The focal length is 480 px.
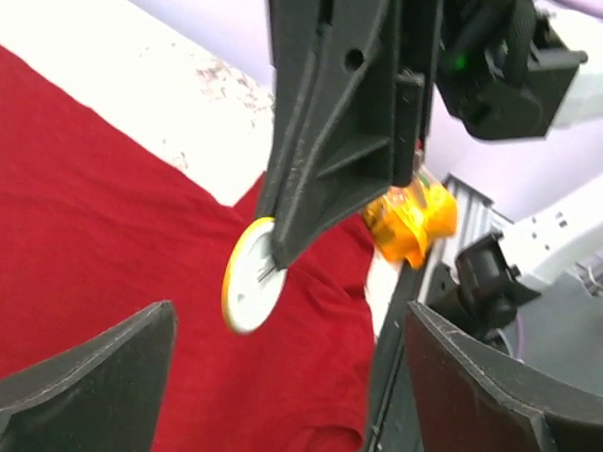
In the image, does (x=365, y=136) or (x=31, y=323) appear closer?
(x=365, y=136)

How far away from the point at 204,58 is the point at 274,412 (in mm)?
564

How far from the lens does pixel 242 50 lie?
32.26 inches

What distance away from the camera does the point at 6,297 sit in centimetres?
42.5

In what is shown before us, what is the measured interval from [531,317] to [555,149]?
266 millimetres

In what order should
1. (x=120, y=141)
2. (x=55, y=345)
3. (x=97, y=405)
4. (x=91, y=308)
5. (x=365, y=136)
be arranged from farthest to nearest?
(x=120, y=141) → (x=91, y=308) → (x=55, y=345) → (x=365, y=136) → (x=97, y=405)

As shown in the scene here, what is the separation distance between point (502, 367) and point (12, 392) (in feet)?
0.29

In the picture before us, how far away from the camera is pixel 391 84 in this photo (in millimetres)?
203

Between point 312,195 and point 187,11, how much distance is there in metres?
0.74

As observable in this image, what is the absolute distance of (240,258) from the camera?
0.526 ft

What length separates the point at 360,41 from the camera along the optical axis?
18.4cm

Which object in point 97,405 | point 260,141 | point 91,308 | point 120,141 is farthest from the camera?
point 260,141

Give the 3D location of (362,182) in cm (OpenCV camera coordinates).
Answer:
(2.8, -2.0, 22.4)

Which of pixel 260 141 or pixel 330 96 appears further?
pixel 260 141

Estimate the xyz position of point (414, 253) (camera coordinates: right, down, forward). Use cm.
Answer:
(14.9, 3.7, 63.4)

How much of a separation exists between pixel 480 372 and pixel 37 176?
53.8cm

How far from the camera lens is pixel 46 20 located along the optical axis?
681 millimetres

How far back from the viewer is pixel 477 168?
32.05 inches

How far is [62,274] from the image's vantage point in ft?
1.50

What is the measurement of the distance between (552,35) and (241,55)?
61.1 cm

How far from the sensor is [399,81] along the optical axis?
20.8 cm

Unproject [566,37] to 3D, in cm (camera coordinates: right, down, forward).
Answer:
(16.4, -11.7, 29.9)

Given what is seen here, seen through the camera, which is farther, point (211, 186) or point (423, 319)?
point (211, 186)
